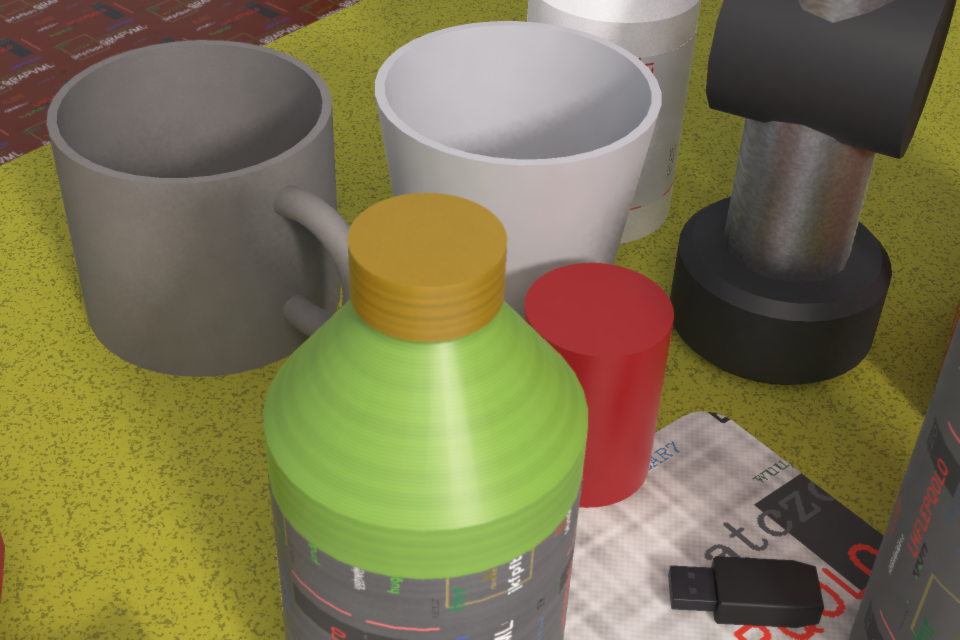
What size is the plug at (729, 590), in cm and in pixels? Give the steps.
Real size ~ 4.1 cm
Edge pixels: (669, 587), (821, 595)
Size in the image = sqrt((821 - 669)**2 + (595 - 587)**2) = 152 px
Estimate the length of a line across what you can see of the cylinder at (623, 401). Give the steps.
Real size ~ 6.8 cm
Edge pixels: (583, 263), (646, 477)
Size in the image = sqrt((646 - 583)**2 + (477 - 263)**2) = 223 px
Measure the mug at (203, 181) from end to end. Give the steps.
Real size ~ 11.6 cm
Edge pixels: (174, 42), (243, 371)
Size in the image = sqrt((243 - 174)**2 + (371 - 42)**2) = 336 px
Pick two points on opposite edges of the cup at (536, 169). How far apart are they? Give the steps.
Real size ~ 7.9 cm
Edge pixels: (380, 123), (632, 198)
Size in the image = sqrt((632 - 380)**2 + (198 - 123)**2) = 263 px
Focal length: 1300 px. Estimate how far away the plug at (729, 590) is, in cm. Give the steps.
Distance = focal length * real size / size in the image = 1300 * 4.1 / 152 = 35.1 cm
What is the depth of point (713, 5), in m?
0.651
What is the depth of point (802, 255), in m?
0.412
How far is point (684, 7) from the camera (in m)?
0.440
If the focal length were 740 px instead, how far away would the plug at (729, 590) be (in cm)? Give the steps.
Distance = focal length * real size / size in the image = 740 * 4.1 / 152 = 20.0 cm
